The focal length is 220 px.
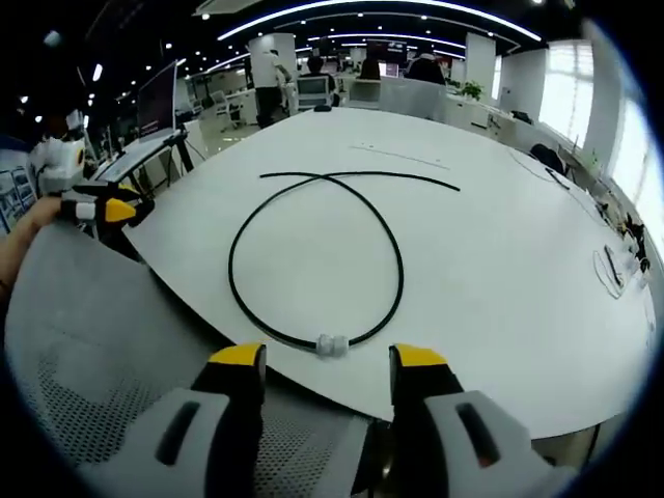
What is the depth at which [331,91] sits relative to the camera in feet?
7.664

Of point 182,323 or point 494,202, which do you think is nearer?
point 182,323

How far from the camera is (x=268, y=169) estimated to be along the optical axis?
1.684 ft

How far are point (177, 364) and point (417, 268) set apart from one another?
34.7cm

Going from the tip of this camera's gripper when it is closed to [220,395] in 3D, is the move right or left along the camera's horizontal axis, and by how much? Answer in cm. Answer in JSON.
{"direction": "left", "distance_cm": 4.3}

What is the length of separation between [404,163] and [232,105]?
14.218 feet

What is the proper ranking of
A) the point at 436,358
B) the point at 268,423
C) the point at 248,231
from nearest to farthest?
the point at 436,358
the point at 268,423
the point at 248,231

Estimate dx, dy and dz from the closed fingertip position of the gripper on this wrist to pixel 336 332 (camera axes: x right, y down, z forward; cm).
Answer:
(0.1, 2.8, 10.7)

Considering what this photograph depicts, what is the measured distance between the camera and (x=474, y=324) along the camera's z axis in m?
0.223

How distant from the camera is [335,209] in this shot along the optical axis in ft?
1.263

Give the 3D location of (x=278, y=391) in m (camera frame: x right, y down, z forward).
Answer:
(-0.055, 0.144, 0.187)

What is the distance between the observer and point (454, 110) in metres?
2.112

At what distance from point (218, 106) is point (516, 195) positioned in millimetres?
4784

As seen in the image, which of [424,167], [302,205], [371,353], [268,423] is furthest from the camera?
[424,167]

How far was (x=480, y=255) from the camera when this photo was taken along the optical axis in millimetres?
298

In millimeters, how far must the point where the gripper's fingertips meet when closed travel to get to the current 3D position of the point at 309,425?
116

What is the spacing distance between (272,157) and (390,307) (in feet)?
1.719

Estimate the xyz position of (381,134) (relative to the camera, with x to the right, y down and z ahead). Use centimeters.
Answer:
(17.4, -41.8, 68.7)

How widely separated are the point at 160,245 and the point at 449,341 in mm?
515

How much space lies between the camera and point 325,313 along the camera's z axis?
250 mm

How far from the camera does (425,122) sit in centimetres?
86.9

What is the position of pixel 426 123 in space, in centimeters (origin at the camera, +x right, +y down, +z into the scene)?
(45.8, -61.9, 85.9)

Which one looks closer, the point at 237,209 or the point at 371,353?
the point at 371,353

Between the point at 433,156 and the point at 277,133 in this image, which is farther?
the point at 277,133

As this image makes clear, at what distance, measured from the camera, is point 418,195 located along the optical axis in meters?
0.412

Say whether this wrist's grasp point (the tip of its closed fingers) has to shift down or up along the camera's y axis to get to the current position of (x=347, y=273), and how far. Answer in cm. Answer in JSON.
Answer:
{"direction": "up", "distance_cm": 3.3}

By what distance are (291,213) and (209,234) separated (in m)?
0.158
